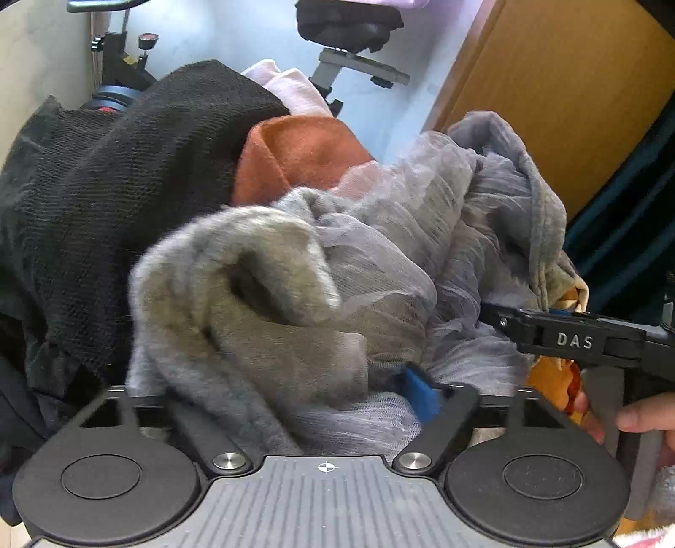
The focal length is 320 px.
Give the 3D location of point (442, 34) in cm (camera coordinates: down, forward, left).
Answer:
(-56.7, 48.9, -26.3)

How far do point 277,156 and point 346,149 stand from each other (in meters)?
0.07

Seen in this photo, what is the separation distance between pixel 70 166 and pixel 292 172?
0.18 meters

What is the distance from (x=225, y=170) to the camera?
0.20m

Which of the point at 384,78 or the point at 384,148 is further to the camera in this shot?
the point at 384,148

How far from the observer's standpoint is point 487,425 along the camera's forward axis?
80mm

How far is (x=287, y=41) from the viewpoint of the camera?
74.9 centimetres

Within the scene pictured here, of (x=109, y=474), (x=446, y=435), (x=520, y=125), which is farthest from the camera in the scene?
(x=520, y=125)

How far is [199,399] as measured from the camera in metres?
0.09

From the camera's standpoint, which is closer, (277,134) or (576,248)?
(277,134)

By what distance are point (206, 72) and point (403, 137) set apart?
644mm

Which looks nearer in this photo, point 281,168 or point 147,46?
point 281,168

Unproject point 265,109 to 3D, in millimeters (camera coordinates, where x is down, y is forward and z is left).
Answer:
(-149, 226, 48)

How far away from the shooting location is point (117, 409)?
7.8 cm

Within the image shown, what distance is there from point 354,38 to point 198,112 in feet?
1.56

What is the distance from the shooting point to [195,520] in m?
0.04

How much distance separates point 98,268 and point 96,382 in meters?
0.07

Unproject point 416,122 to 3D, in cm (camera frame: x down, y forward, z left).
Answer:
(-42.2, 68.6, -23.1)

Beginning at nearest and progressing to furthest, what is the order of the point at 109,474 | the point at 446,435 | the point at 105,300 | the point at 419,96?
the point at 109,474, the point at 446,435, the point at 105,300, the point at 419,96

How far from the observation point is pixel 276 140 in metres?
0.22

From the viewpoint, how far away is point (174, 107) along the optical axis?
0.20 m

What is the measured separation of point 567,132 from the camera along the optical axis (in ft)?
1.03
